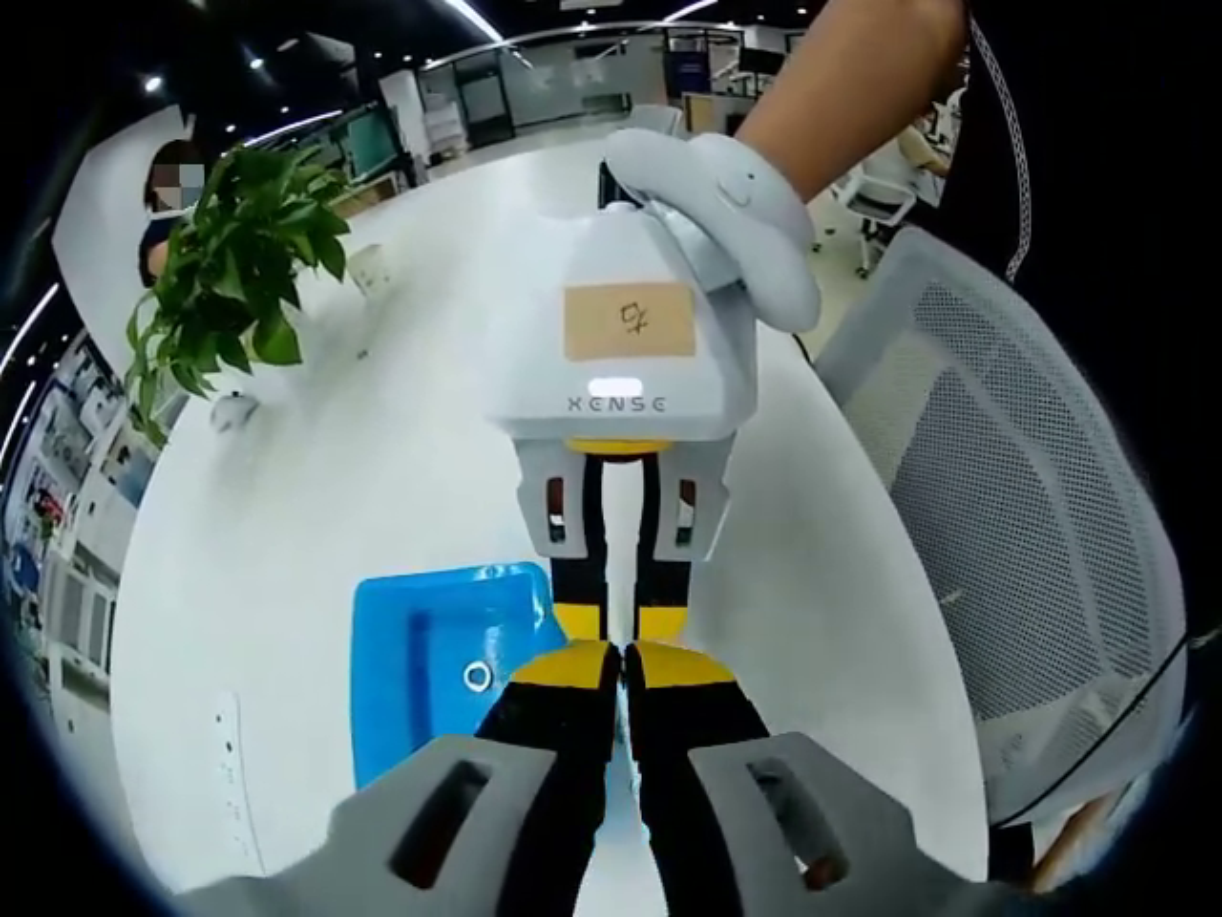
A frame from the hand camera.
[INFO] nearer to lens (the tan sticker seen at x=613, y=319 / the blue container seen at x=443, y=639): tan sticker
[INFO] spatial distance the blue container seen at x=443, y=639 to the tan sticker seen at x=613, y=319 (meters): 0.235
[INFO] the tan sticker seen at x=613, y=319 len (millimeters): 25
